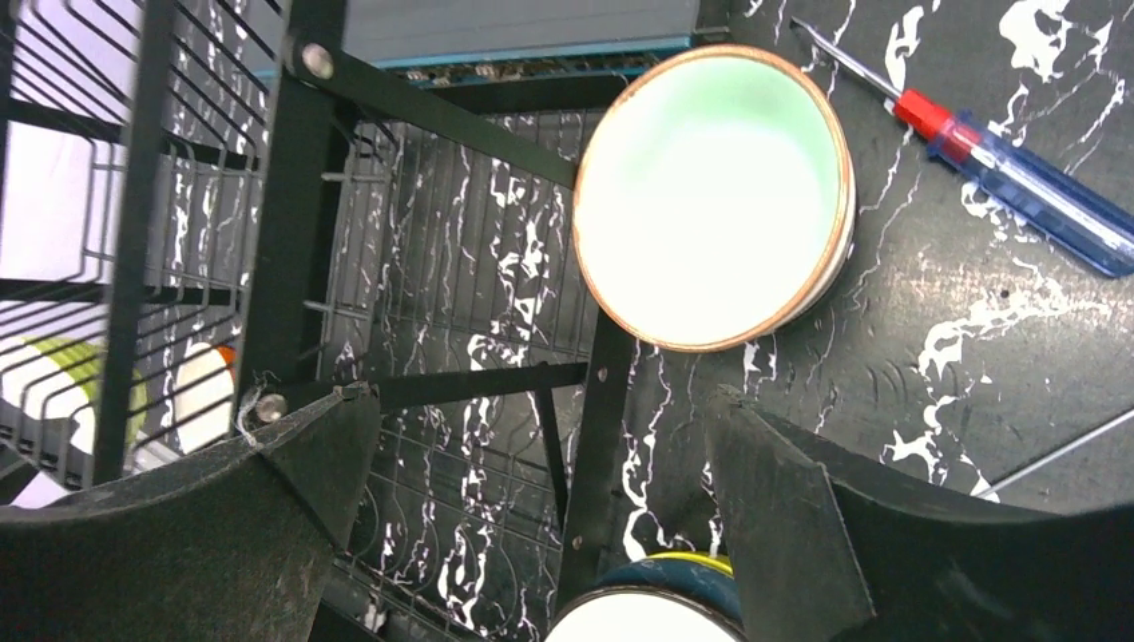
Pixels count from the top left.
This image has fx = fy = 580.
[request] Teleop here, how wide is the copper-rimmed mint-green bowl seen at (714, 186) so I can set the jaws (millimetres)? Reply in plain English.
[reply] Measured across, the copper-rimmed mint-green bowl seen at (714, 186) comes to 119 mm.
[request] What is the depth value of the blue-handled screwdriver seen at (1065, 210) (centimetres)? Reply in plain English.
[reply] Measured from the camera, the blue-handled screwdriver seen at (1065, 210) is 24.2 cm away.
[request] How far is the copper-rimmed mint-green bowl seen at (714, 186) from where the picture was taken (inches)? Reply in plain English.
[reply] The copper-rimmed mint-green bowl seen at (714, 186) appears at a camera distance of 9.2 in.
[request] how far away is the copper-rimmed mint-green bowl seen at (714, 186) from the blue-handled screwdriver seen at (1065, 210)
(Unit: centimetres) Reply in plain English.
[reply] The distance from the blue-handled screwdriver seen at (1065, 210) to the copper-rimmed mint-green bowl seen at (714, 186) is 15.1 cm.
